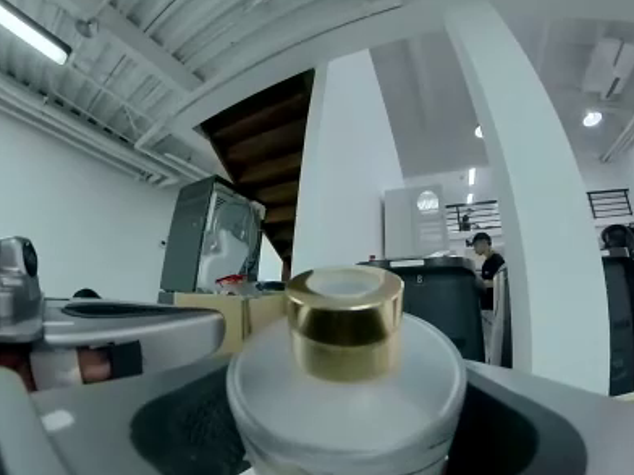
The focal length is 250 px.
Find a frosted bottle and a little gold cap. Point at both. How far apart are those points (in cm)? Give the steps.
Frosted bottle: at (343, 443), depth ≈ 4.7 cm
Little gold cap: at (343, 315), depth ≈ 5.4 cm
Offset across the image ≈ 2.9 cm
Depth offset = 5.4 - 4.7 = 0.7 cm
Distance = √(offset across the image² + depth offset²) = √(2.9² + 0.7²) = 3.0 cm
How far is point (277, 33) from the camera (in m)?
1.361
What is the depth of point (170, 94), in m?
1.774
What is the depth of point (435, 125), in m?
5.031
